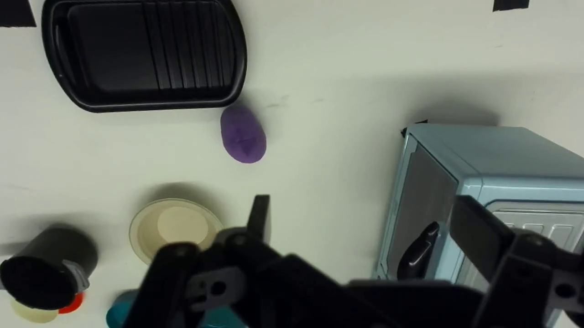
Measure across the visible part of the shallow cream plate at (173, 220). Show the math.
Real span: about 14.6 cm
Edge pixels: (129, 238), (215, 216)
Span in the image = sqrt((215 - 129)^2 + (238 - 216)^2) = 89 px
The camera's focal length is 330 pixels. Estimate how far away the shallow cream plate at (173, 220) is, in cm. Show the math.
Distance from the camera = focal length * real span / span in the image = 330 * 14.6 / 89 = 54.1 cm
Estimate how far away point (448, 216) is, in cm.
37.6
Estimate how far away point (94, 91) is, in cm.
48.0
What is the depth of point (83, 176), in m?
0.541
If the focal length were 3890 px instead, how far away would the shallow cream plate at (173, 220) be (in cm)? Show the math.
Distance from the camera = focal length * real span / span in the image = 3890 * 14.6 / 89 = 638.1 cm
